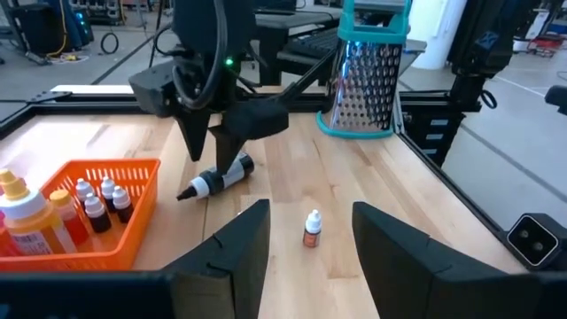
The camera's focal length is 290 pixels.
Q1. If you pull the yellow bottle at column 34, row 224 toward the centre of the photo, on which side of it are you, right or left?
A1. right

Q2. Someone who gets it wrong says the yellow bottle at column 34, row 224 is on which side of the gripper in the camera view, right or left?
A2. right

